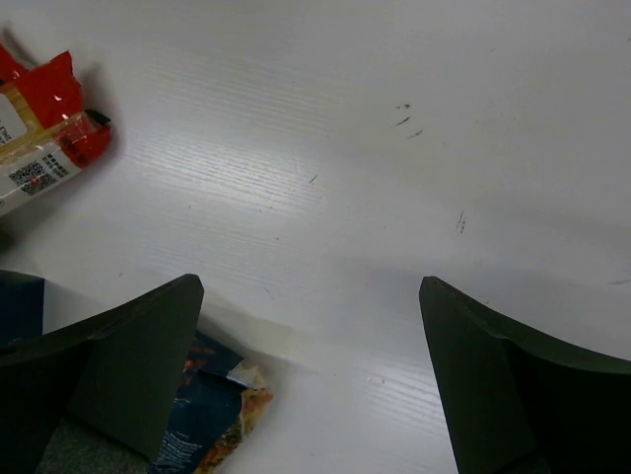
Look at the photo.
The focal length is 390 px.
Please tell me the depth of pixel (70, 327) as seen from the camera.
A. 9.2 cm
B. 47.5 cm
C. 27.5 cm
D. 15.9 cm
A
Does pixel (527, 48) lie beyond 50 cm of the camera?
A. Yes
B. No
B
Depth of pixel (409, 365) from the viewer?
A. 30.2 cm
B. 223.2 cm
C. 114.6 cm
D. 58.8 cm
A
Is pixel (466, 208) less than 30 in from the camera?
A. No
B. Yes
B
